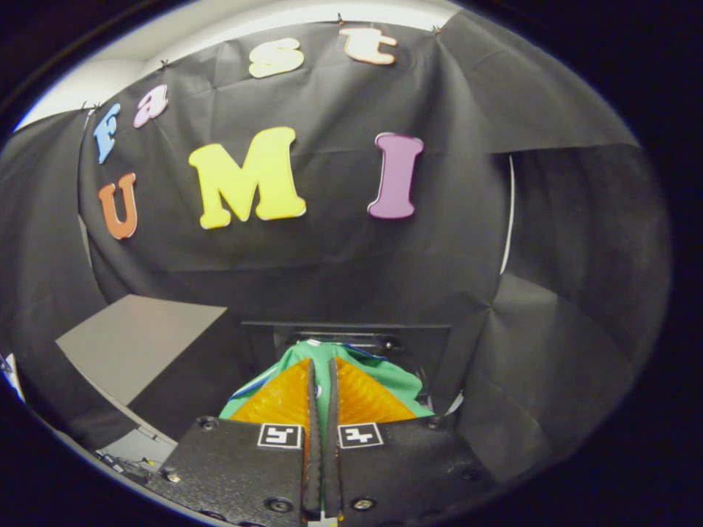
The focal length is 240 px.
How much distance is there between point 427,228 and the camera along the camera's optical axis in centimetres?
71.5

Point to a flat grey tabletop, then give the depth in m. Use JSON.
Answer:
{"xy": [143, 343], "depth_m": 0.255}

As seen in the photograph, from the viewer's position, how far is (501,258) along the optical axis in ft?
2.015

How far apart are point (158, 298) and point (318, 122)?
992mm

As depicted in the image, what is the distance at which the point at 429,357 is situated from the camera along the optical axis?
0.365 meters

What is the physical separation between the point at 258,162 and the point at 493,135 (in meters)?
0.667

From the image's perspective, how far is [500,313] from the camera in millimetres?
612

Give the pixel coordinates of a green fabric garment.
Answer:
(392, 377)

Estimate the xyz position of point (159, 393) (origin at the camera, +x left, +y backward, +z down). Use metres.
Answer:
(0.257, -0.188, 0.208)

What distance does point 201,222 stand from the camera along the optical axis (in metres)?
0.640

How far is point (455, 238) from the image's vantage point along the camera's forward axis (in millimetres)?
681

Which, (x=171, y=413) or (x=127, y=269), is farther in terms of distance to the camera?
(x=127, y=269)

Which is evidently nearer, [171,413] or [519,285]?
[171,413]

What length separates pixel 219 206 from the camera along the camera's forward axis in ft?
2.040

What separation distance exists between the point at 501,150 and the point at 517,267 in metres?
0.373

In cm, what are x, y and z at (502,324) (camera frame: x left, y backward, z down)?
(-47.4, -59.3, 21.0)

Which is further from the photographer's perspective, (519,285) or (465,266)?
(465,266)

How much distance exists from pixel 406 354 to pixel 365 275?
43.2cm

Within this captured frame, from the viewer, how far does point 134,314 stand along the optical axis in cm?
34.3
